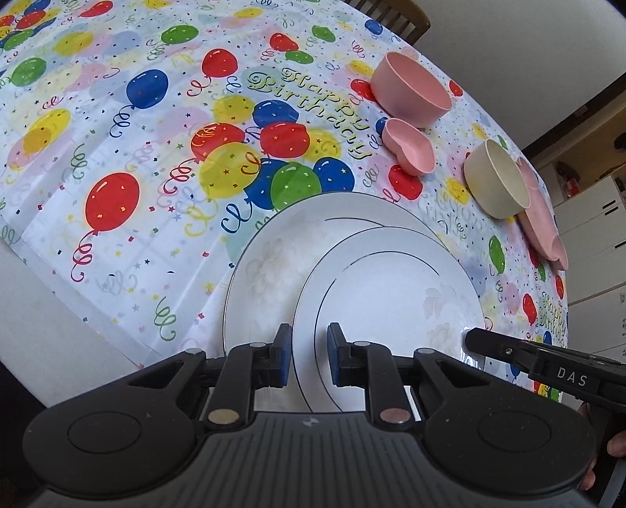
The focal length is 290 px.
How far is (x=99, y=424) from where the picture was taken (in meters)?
0.046

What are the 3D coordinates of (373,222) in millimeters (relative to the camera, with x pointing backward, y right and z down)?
(-208, 46, -28)

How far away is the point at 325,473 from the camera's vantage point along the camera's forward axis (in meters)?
0.043

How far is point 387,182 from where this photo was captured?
11.06 inches

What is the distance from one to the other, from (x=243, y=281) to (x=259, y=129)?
153mm

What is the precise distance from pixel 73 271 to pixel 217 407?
0.158 metres

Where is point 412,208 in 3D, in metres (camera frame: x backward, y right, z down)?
(-0.282, 0.105, -0.053)

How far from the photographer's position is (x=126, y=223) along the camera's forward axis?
170 millimetres

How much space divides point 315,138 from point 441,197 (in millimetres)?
162

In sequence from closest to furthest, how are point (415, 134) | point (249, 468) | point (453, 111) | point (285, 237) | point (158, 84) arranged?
point (249, 468) → point (285, 237) → point (158, 84) → point (415, 134) → point (453, 111)

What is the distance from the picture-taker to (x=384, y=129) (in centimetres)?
29.0

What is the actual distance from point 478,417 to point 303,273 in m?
0.135

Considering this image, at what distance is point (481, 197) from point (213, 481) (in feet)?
1.312

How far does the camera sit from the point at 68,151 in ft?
0.495

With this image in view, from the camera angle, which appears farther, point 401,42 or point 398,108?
point 401,42

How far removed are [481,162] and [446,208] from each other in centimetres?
9.1

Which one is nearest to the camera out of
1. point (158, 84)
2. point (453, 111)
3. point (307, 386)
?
point (307, 386)

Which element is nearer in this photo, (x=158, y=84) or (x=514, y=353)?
(x=514, y=353)

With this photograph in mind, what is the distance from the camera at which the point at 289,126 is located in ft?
0.831

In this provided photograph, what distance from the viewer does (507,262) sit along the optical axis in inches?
13.36

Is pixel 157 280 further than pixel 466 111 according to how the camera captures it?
No

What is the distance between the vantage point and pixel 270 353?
0.341 feet

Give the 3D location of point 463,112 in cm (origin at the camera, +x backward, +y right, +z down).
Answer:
(-45.8, 29.9, -28.7)
